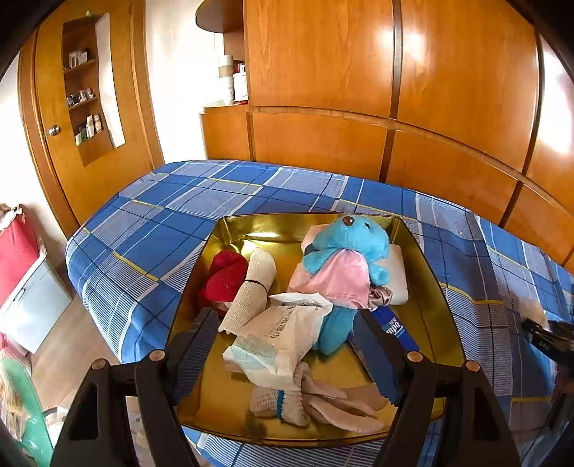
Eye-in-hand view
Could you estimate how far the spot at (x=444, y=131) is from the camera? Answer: ~35 cm
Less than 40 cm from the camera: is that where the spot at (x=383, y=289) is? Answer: Yes
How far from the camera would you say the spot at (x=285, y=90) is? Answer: ~45 cm
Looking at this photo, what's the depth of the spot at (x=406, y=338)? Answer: ~18 cm
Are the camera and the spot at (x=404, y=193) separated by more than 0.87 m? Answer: No
